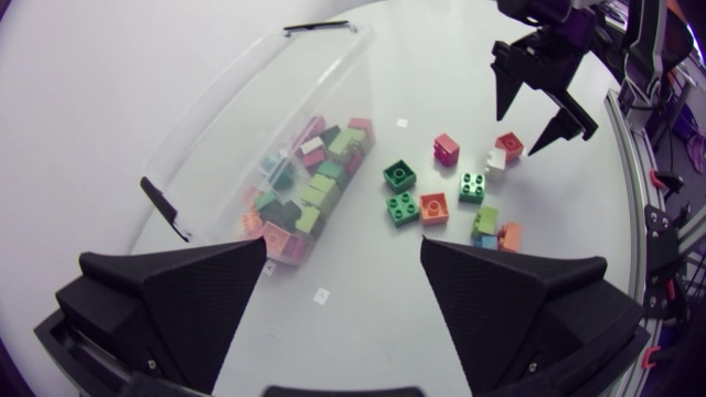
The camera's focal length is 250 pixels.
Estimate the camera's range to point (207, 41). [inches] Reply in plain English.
The distance between the lens and point (207, 41) is 19.2 in.
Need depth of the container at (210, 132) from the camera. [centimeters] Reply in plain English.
The range from the camera to the container at (210, 132) is 29.4 cm.
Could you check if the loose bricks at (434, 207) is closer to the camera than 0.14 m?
no
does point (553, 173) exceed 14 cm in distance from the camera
yes
